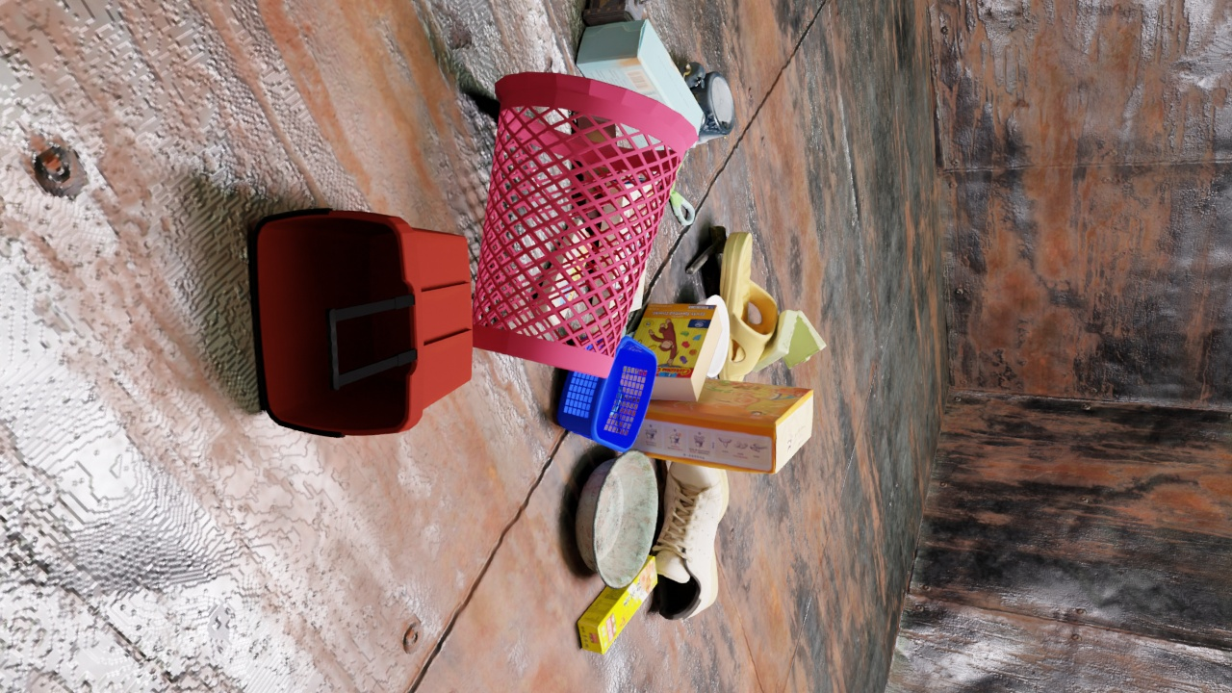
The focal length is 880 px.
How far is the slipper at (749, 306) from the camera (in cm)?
129.0
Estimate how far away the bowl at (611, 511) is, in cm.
101.0
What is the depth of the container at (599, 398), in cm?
94.1
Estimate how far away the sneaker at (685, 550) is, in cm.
114.1
